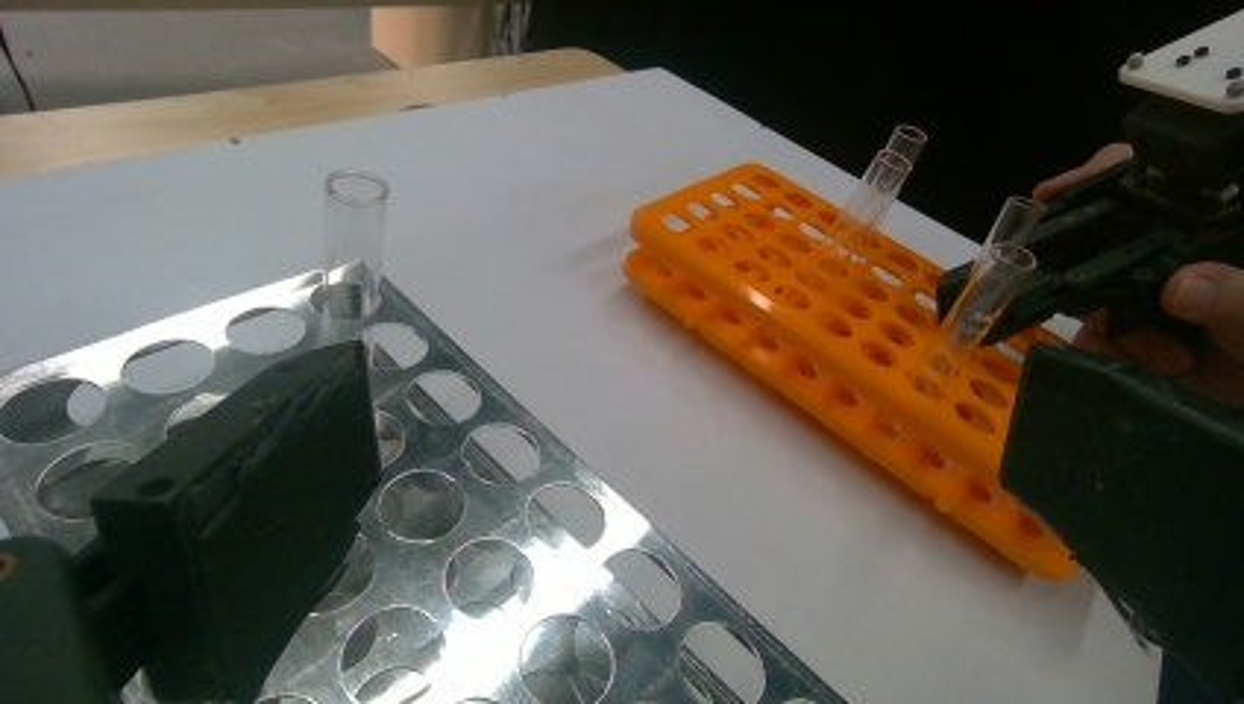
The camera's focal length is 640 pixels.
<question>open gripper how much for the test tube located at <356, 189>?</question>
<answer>about 1.4 centimetres</answer>
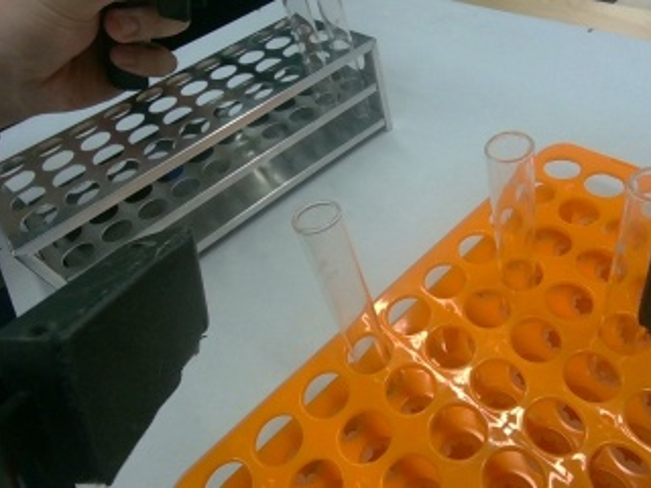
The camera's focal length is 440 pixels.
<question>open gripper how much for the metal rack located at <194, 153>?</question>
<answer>about 11.3 centimetres</answer>
